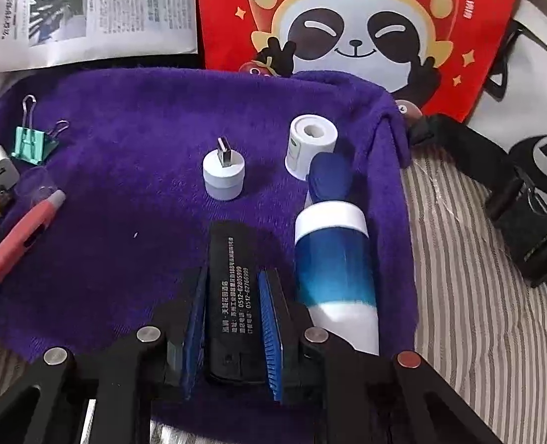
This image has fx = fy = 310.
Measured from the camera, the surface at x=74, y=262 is 14.6 cm away.
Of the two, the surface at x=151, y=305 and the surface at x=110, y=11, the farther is the surface at x=110, y=11.
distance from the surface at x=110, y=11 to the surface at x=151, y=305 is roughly 21.9 cm
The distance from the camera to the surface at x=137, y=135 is 20.5 cm.
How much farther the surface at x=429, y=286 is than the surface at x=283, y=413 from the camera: 4.7 cm.
